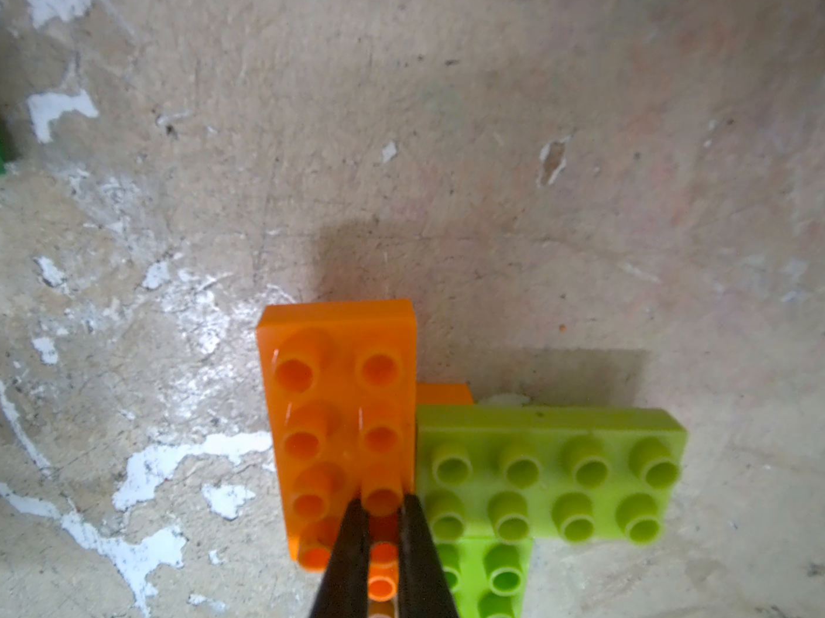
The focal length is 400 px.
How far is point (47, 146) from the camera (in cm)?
9.1
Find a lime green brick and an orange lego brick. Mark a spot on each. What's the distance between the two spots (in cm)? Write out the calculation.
Lime green brick: pixel (573, 474), depth: about 9.2 cm
Orange lego brick: pixel (335, 349), depth: about 8.1 cm
Gap across the image: about 6.1 cm
Depth gap = 9.2 - 8.1 = 1.1 cm
Total distance = sqrt(gap across the image^2 + depth gap^2) = sqrt(6.1^2 + 1.1^2) = 6.2 cm
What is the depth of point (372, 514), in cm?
9.0
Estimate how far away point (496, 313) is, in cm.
10.4
